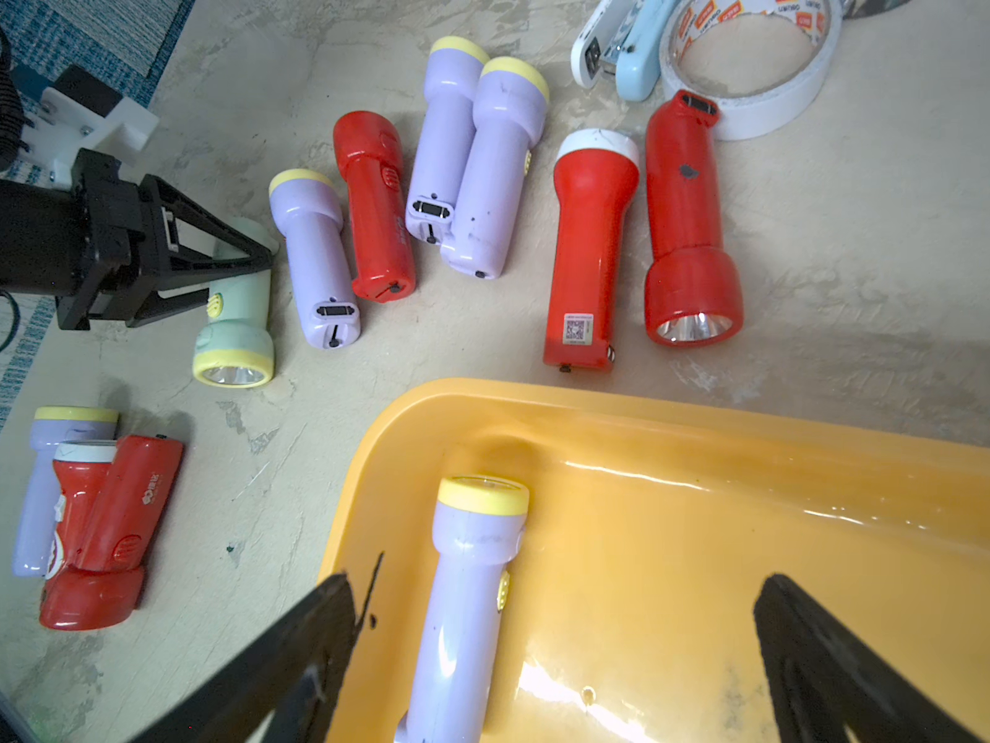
Turn this picture upside down. Is the tape roll then on the left or right of the pale green flashlight at pixel column 236, row 349?
Answer: left
Poking the tape roll so it moves away from the image's vertical centre line: left or right side?
Answer: left
To push the red flashlight at pixel column 694, row 287 toward the lilac flashlight at pixel column 512, row 88, which side of the red flashlight at pixel column 694, row 287 does my hand go on, left or right, from the camera's view?
Answer: right
Counting objects from the left edge of the photo, would the red flashlight at pixel column 694, row 287 be counted before the pale green flashlight at pixel column 236, row 349?
Answer: no
Treated as a south-up map, would the tape roll lie to the north of the red flashlight at pixel column 694, row 287?
Answer: no
